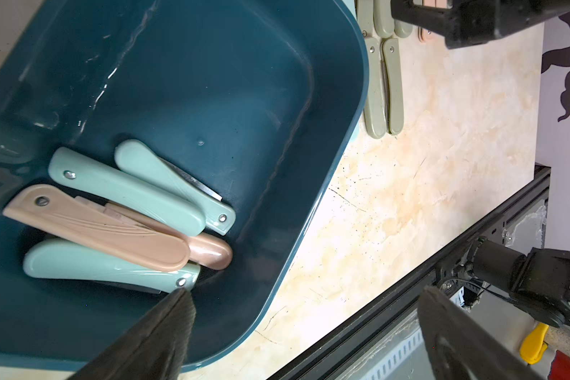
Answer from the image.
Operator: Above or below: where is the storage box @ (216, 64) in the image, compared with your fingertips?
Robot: above
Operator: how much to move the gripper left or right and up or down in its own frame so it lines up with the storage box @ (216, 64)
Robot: left: 2.6 inches; up: 2.8 inches
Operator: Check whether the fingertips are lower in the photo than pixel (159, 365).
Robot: no
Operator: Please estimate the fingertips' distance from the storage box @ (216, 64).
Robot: 6.6 inches
